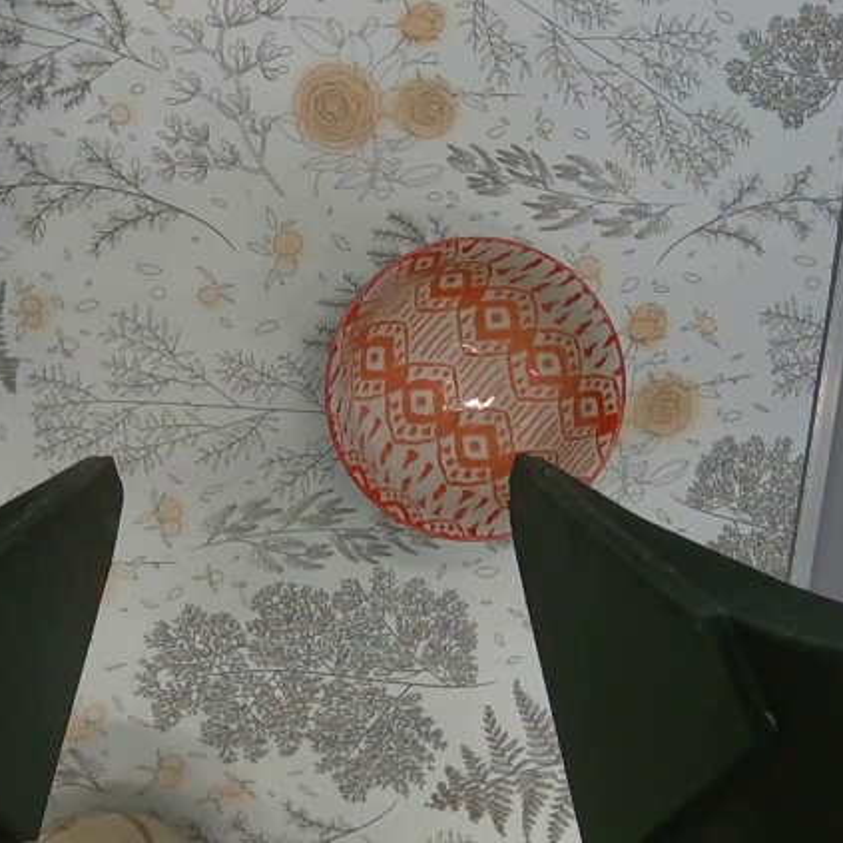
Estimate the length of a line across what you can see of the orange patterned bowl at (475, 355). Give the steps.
Real size ≈ 11.8 cm
Opposite edges: (346, 468), (597, 302)
Size in the image = √((597 − 346)² + (468 − 302)²) = 301 px
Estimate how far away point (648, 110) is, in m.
0.362
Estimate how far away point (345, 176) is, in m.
0.354
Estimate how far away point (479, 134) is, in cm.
35.8
